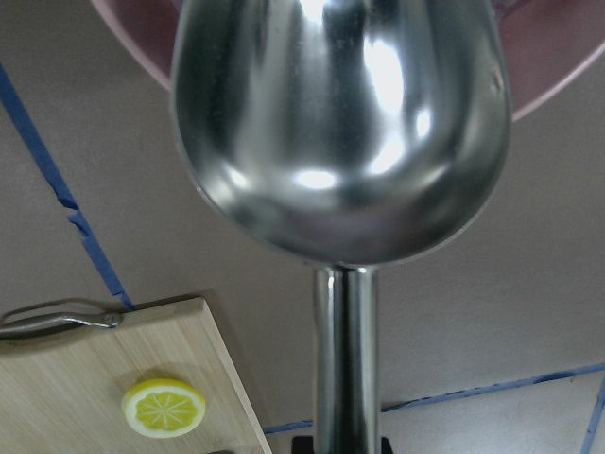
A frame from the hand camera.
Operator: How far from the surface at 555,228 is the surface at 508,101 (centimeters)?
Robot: 22.9 centimeters
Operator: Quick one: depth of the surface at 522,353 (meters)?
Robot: 0.390 meters
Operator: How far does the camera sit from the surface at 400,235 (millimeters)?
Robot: 123 millimeters
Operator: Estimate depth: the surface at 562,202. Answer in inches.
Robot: 12.0 inches
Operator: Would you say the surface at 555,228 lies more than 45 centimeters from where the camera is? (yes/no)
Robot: no
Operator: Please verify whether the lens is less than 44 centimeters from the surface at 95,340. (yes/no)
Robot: yes
